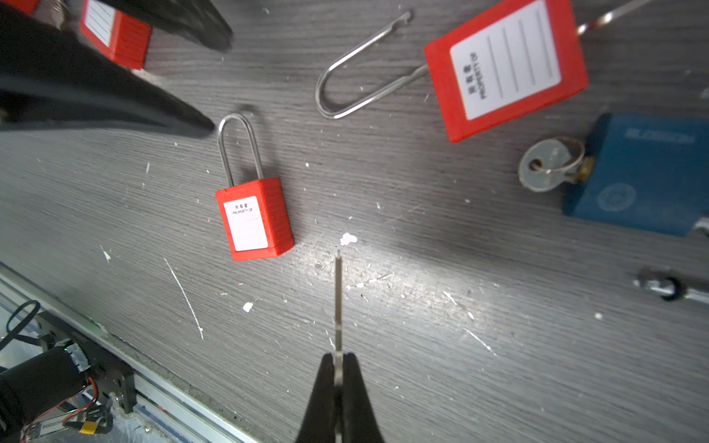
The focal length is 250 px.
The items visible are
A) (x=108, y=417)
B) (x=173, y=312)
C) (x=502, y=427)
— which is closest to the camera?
(x=502, y=427)

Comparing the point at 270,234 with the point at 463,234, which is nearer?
the point at 463,234

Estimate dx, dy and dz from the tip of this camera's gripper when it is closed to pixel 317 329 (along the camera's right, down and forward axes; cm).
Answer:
(-1.4, 2.0, 8.2)

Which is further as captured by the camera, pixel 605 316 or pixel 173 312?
pixel 173 312

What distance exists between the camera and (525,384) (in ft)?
0.429

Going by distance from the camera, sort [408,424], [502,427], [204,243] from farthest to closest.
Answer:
[204,243] > [408,424] > [502,427]

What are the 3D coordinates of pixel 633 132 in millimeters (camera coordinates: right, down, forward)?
(104, -30, 87)

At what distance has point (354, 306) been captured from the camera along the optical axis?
16.1 cm

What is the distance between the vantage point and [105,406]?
319 millimetres

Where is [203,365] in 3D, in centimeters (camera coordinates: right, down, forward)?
(-13.1, 12.9, 24.0)

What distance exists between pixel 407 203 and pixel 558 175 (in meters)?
0.063

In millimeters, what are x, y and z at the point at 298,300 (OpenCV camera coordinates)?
(-28, 51, 178)

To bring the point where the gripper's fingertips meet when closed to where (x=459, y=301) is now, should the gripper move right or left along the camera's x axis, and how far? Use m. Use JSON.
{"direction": "right", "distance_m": 0.067}

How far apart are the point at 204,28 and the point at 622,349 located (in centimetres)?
23.0

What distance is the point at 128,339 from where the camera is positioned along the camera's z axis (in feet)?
0.945

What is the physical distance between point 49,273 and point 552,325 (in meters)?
0.537

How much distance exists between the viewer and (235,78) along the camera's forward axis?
0.524 ft

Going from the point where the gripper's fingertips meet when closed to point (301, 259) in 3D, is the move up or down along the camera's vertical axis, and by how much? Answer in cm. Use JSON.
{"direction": "up", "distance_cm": 2.8}

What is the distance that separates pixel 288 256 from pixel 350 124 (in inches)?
3.56

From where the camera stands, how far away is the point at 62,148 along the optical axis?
0.256 m

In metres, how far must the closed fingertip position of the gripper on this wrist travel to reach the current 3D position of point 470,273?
0.083

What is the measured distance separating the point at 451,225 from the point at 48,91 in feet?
0.507

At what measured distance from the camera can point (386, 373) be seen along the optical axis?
16.2 centimetres

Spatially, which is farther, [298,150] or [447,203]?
[298,150]

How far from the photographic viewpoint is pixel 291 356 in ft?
0.631

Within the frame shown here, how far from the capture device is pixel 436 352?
0.480 ft

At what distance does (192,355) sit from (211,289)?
8.3 centimetres
